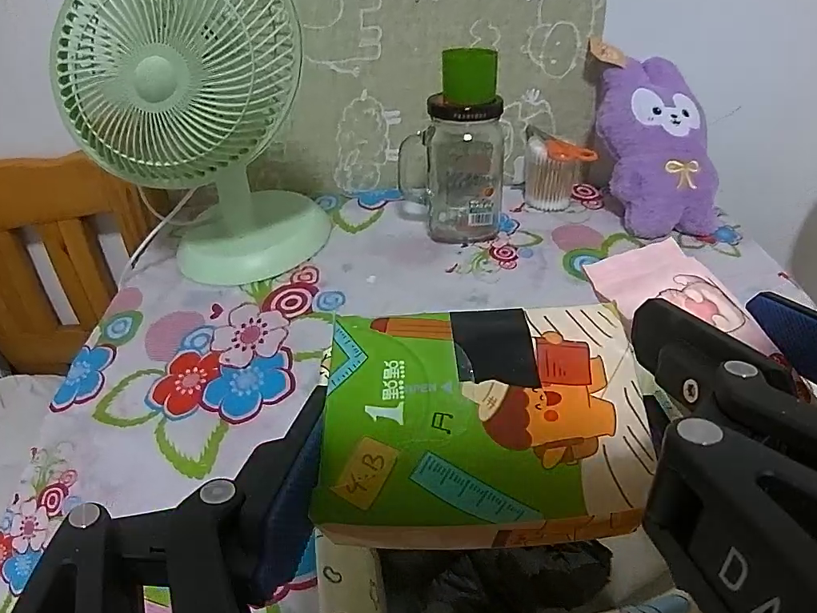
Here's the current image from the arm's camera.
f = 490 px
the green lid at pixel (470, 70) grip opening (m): 0.049
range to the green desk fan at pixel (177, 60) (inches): 10.7
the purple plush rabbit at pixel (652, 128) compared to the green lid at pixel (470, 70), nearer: green lid
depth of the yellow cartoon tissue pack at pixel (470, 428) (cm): 9.4
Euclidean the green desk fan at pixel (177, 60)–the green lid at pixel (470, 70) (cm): 24.9
